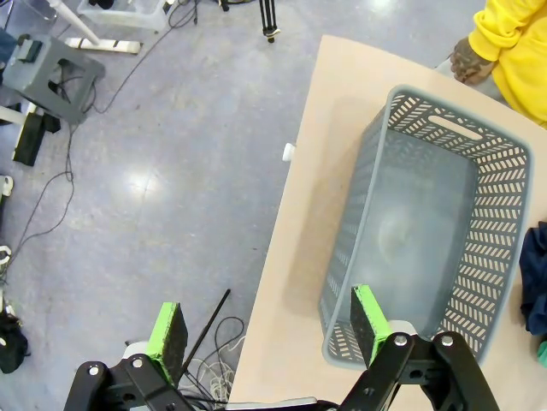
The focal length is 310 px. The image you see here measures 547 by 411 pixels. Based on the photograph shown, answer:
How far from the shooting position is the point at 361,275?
0.412m

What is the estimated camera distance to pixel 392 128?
40.0 centimetres

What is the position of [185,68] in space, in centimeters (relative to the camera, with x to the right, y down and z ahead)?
(-40.5, -65.6, 130.8)

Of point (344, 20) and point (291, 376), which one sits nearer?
point (291, 376)

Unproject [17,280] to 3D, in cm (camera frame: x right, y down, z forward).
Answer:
(-147.2, 41.4, 132.0)

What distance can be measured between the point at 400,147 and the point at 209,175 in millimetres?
1000

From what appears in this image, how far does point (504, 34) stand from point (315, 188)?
0.514m

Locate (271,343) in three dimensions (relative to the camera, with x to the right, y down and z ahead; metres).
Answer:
(-0.001, 0.194, 0.418)

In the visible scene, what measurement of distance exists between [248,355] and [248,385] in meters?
0.054

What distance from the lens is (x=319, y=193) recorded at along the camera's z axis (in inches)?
16.41

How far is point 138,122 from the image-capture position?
1.311 metres

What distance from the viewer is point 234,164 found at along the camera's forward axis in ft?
4.269

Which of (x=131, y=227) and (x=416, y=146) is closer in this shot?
(x=416, y=146)

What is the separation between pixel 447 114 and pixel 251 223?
3.441 ft

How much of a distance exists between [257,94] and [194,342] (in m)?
1.152

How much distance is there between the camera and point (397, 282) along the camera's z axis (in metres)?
0.412

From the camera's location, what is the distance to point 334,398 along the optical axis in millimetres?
420

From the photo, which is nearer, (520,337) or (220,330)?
(520,337)

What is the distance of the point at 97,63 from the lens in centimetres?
125.3

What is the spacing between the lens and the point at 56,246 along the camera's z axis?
4.313ft

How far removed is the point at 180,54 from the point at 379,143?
133.4 centimetres
